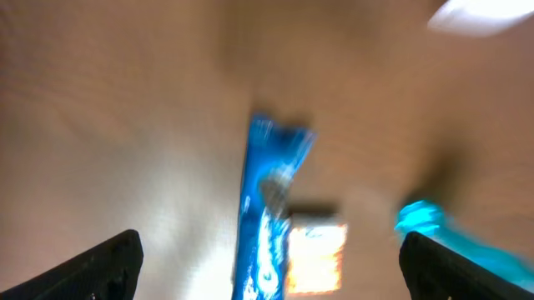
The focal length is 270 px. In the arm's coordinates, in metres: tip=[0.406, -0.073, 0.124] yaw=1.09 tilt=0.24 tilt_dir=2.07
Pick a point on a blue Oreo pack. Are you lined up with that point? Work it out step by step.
Blue Oreo pack: at (279, 146)
Going straight down, the gripper lands at: (245, 149)
Error right in the image ≈ 0.028 m
Error up in the image ≈ 0.002 m
Image right, in the arm's axes = (cos(yaw), sin(yaw)) = (cos(1.09), sin(1.09)) = (0.462, 0.887)
Image up, in the arm's axes = (-sin(yaw), cos(yaw)) = (-0.887, 0.462)
Move = error right × image right + error up × image up = 0.028 × (0.462, 0.887) + 0.002 × (-0.887, 0.462) = (0.011, 0.026) m
Target = tip + move = (0.406, -0.073) + (0.011, 0.026) = (0.417, -0.047) m
Length of the move = √(0.011² + 0.026²) = 0.028 m
Lined up (within 0.02 m)? 0.028 ≥ 0.02, so no
